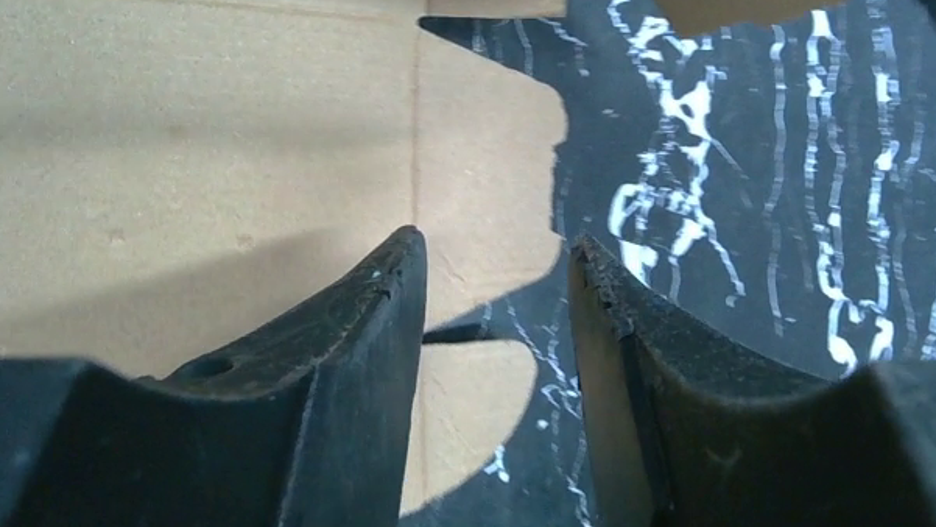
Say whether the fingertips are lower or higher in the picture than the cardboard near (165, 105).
lower
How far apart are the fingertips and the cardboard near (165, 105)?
3.3 inches
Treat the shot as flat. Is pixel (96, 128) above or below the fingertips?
above
